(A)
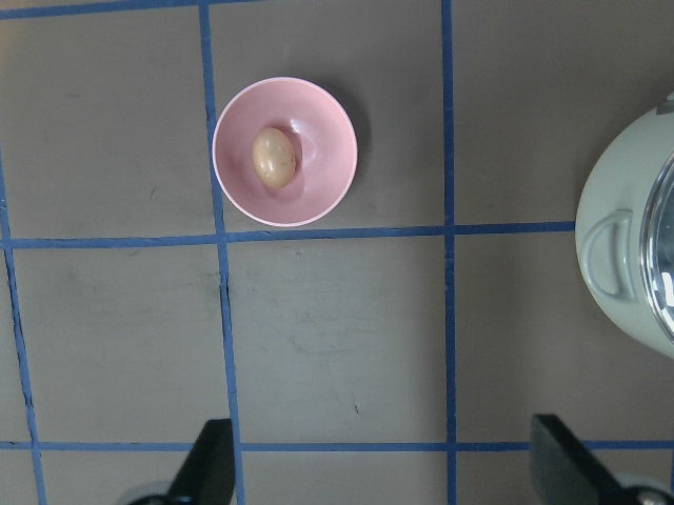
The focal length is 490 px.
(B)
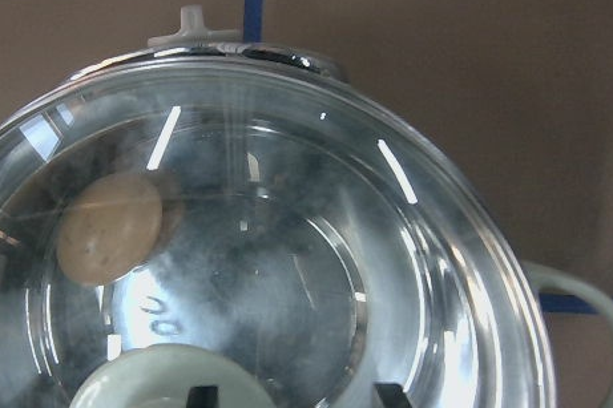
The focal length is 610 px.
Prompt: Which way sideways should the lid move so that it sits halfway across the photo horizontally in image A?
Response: Left.

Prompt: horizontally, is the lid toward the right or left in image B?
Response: Left.

